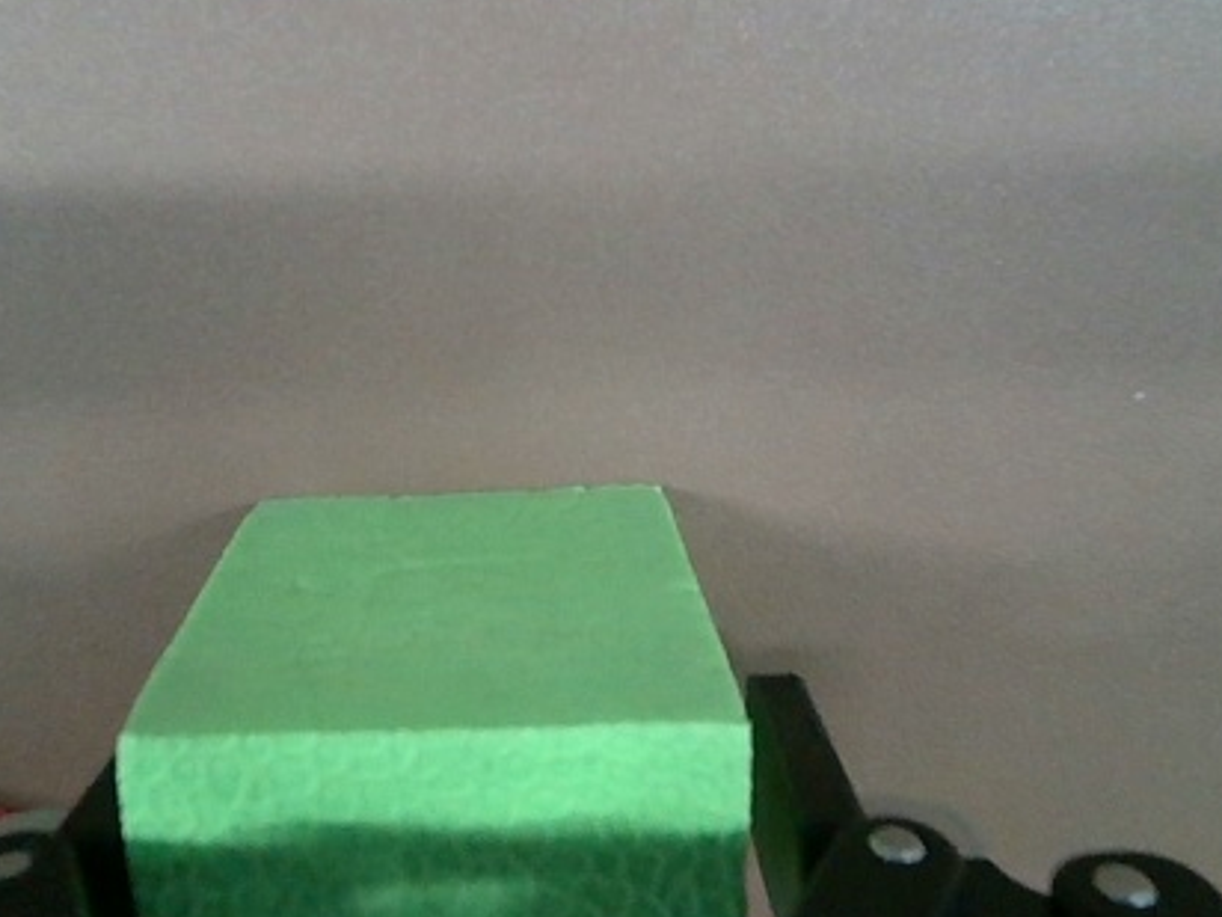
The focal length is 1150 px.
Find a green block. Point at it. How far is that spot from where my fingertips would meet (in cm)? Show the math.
Where the fingertips would meet: pixel (485, 710), depth ≈ 16.4 cm
Green block: pixel (440, 746), depth ≈ 10.7 cm
Ahead = object depth - fingertip depth = 10.7 - 16.4 = -5.7 cm
Right of the fingertips ≈ 0.0 cm
Down from the fingertips ≈ -1.7 cm
Straight-line distance = √(ahead² + right² + down²) = √((-5.7)² + 0.0² + (-1.7)²) = 5.9 cm
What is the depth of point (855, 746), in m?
0.176
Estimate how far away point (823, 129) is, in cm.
15.8
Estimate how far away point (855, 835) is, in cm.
11.2
